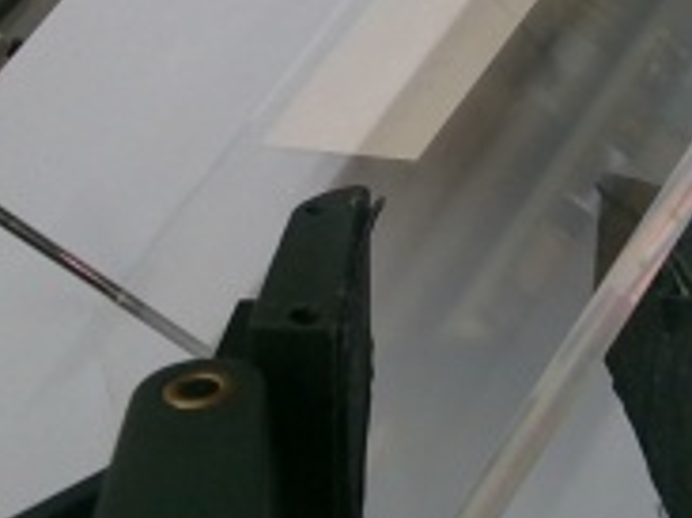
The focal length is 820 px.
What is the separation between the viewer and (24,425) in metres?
0.298

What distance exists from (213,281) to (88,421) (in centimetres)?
6.1

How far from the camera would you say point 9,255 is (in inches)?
14.06

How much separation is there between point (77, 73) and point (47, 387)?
0.173m

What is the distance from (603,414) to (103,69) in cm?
29.7

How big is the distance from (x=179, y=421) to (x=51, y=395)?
9.83 inches

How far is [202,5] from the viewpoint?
38.0 centimetres

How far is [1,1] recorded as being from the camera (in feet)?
6.672

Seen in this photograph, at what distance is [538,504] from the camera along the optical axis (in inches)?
7.47

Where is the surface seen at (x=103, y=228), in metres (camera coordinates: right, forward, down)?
(-0.095, 0.332, -0.012)

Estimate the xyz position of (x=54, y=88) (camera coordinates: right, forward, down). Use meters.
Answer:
(-0.142, 0.411, -0.084)

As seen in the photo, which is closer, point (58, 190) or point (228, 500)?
point (228, 500)

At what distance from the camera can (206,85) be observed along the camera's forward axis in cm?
34.5

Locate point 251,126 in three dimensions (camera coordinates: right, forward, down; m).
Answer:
(-0.035, 0.314, -0.051)

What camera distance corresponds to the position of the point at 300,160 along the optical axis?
0.286m

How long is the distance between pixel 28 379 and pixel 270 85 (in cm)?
14.1

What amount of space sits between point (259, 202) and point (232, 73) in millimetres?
77

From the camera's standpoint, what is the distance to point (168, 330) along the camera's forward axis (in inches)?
11.13

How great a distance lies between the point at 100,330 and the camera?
0.302 meters
